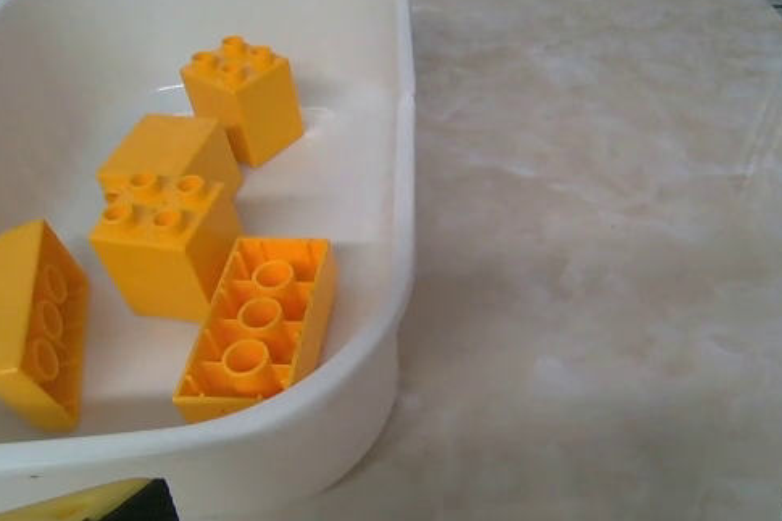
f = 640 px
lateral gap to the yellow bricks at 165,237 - left: 0.098 metres
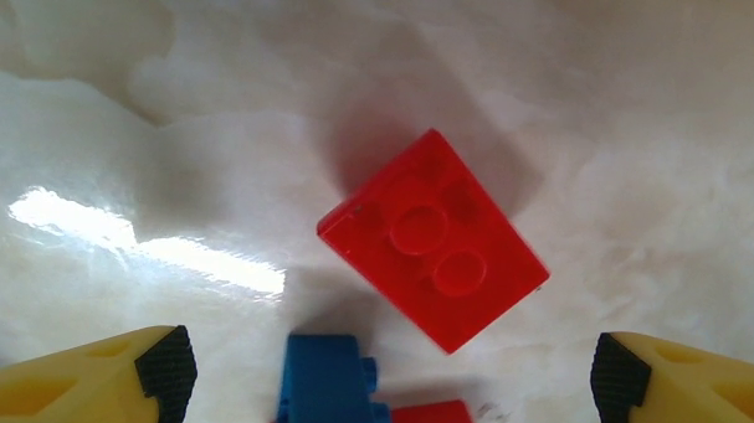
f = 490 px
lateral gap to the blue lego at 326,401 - left: 0.016 metres
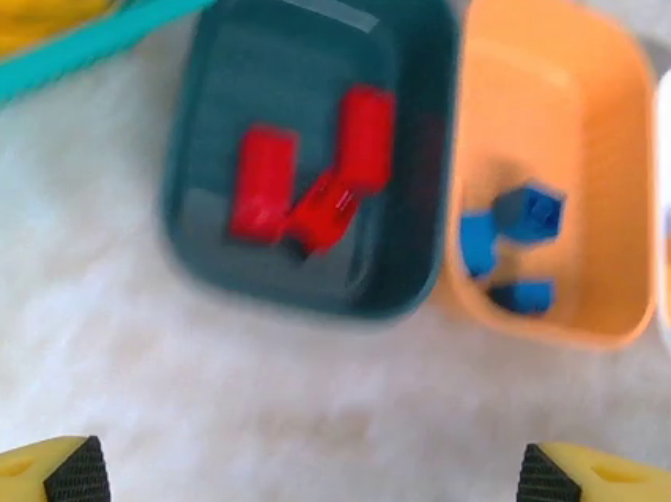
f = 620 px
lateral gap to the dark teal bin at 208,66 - left: 0.068 metres
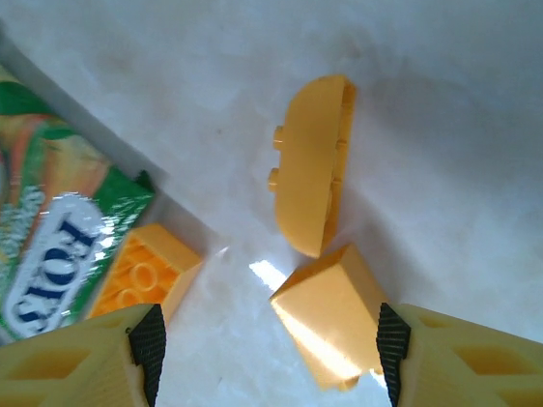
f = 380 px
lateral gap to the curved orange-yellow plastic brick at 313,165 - right: 0.015 metres
